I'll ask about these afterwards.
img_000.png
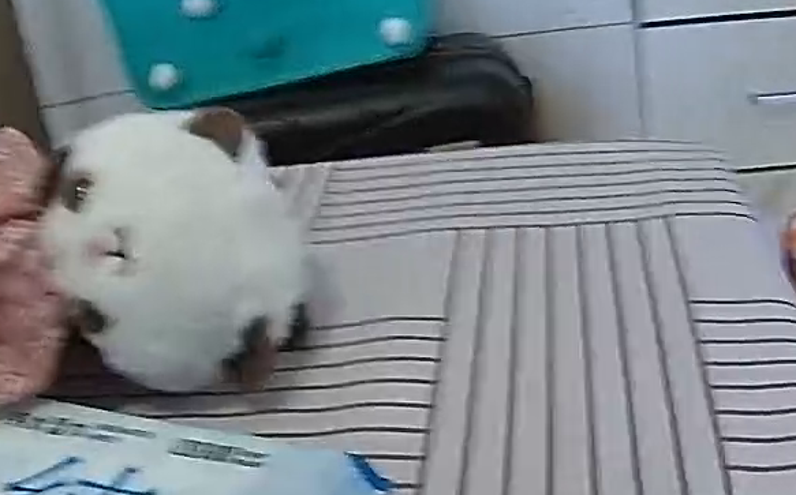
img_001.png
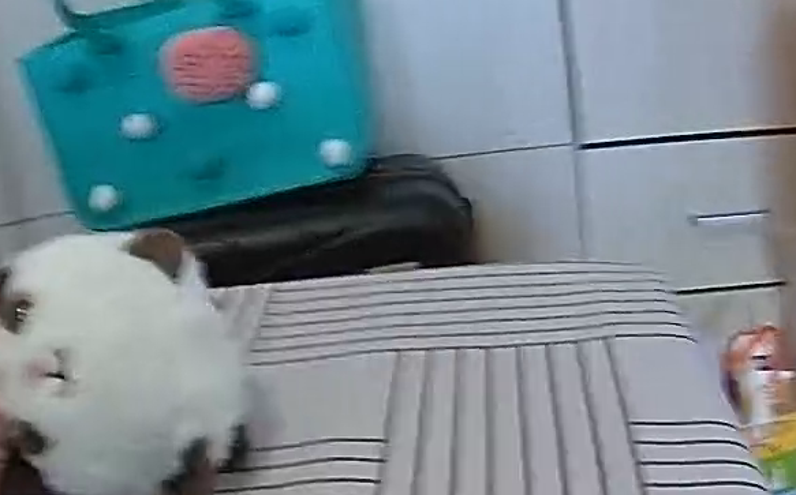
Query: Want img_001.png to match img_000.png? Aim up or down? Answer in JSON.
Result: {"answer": "down"}
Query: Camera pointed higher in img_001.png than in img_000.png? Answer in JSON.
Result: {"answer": "yes"}
